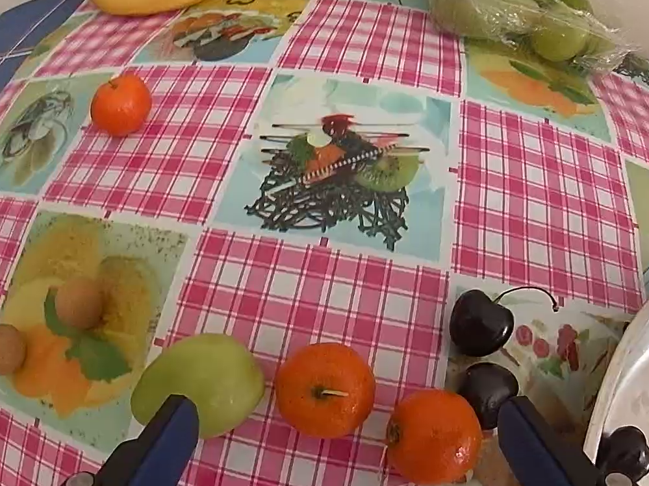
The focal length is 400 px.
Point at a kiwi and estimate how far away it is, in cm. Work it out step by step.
Pixel: (388, 174)
Edge pixels: (356, 173), (416, 173)
Span in the image = 416 − 356 = 60 px
Real span ≈ 3.2 cm
Depth = focal length × real span ÷ span in the image = 400 × 3.2 ÷ 60 = 21.3 cm
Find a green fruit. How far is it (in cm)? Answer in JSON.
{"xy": [212, 370], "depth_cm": 13.2}
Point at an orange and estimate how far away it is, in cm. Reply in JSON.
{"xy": [432, 429], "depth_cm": 12.8}
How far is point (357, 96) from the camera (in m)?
0.225
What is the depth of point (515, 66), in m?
0.249
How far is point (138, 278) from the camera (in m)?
0.178
